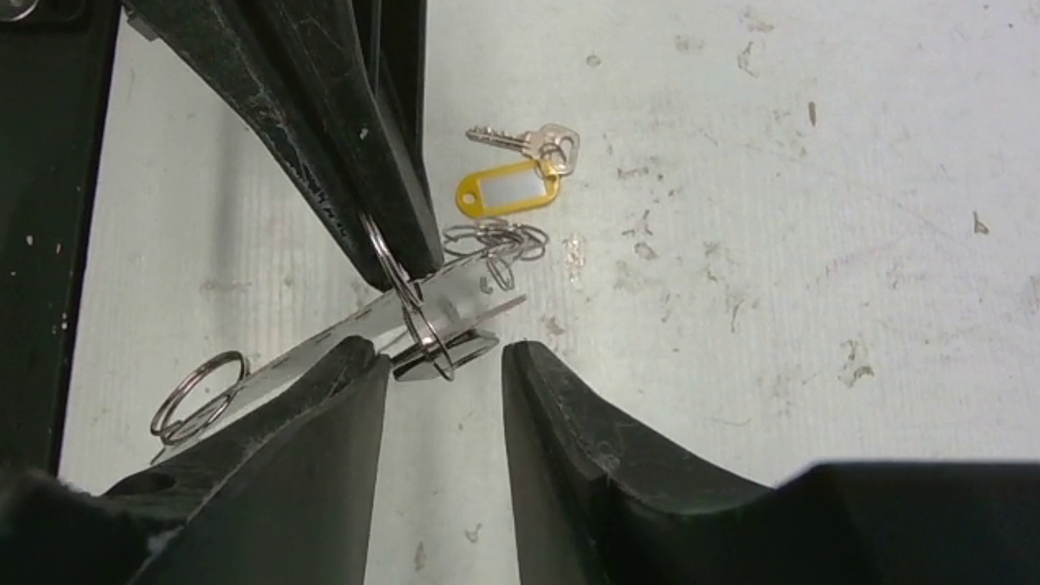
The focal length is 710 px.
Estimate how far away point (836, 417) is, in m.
0.310
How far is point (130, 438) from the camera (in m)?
0.307
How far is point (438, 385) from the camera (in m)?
0.313
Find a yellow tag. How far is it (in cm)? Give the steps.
Position in the image: (510, 189)
Edges: (455, 201), (559, 178)
Apparent size = sqrt((559 - 455)**2 + (201 - 178)**2) = 107 px
Actual size ~ 5.0 cm
Distance from the camera = focal length * actual size / apparent size = 710 * 5.0 / 107 = 33.2 cm
